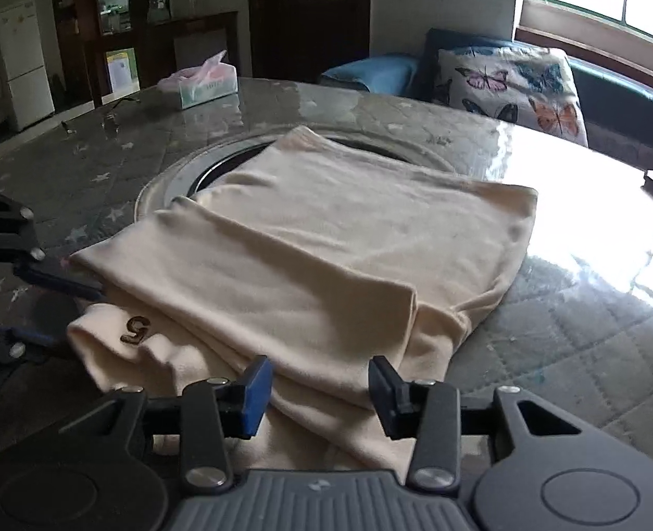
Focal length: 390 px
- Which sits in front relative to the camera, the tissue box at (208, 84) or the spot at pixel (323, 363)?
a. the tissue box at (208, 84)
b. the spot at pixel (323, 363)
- b.
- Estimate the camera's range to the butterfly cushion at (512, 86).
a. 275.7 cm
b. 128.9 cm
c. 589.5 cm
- b.
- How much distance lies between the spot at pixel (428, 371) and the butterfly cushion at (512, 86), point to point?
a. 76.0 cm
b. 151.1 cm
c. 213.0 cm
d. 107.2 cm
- b.
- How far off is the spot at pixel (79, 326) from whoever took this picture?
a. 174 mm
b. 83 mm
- a.
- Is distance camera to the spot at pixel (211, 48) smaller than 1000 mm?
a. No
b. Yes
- a.
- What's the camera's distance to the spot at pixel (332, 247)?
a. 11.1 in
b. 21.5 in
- a.
